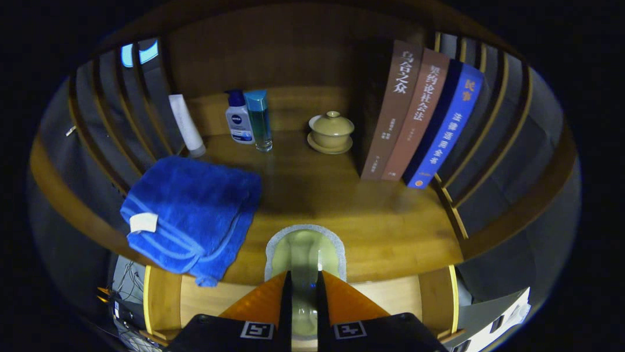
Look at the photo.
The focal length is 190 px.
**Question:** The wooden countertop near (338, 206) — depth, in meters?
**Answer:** 0.274

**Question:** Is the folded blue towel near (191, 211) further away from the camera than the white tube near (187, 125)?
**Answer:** No

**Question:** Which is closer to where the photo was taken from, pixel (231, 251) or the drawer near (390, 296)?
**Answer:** pixel (231, 251)

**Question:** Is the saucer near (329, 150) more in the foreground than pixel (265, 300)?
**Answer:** No

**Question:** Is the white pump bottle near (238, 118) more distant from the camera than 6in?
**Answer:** Yes

